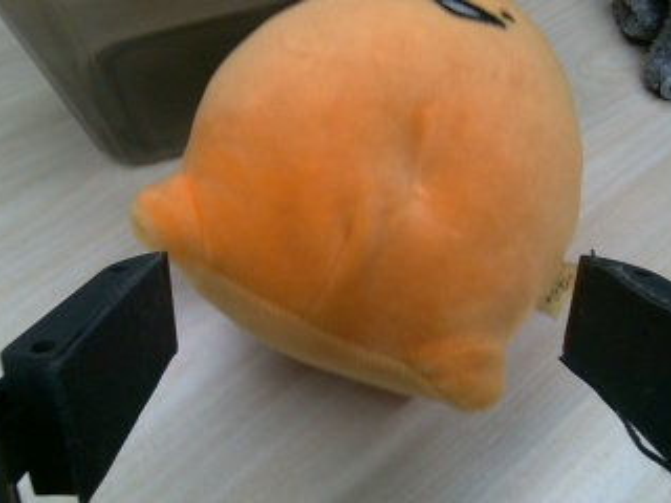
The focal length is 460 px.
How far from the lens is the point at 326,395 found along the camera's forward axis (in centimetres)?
17.2

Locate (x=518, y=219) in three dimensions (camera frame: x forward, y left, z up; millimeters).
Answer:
(122, -49, 9)

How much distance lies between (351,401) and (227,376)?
4.9cm

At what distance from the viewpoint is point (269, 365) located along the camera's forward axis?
17.9 cm

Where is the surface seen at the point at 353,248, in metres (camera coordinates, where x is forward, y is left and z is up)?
(0.109, -0.004, 0.001)

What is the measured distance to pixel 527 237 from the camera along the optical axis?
0.12 metres

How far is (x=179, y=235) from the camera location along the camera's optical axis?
114 mm

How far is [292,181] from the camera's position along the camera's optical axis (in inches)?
4.29

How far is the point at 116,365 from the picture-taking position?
0.07m

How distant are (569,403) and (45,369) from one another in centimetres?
17.3

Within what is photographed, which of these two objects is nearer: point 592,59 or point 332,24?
point 332,24

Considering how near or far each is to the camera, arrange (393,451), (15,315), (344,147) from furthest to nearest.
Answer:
(15,315), (393,451), (344,147)

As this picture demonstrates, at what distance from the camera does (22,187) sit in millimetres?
229

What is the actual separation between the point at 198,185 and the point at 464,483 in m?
0.13

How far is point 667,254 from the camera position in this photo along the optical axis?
206mm

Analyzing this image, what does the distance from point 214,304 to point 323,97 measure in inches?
2.51

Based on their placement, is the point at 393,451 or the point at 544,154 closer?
the point at 544,154

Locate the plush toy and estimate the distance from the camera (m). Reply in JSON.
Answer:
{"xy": [378, 198], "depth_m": 0.109}
